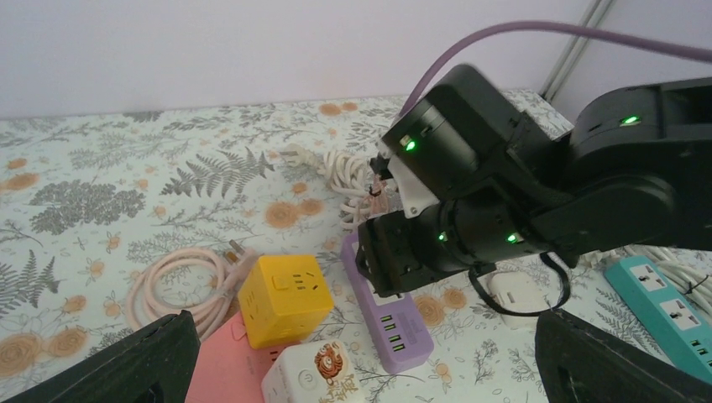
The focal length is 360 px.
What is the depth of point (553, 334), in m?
0.086
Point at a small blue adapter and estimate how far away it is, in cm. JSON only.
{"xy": [681, 332], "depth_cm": 41.1}
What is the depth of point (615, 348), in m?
0.068
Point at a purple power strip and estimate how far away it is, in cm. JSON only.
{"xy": [401, 337], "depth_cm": 36.2}
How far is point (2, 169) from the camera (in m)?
0.468
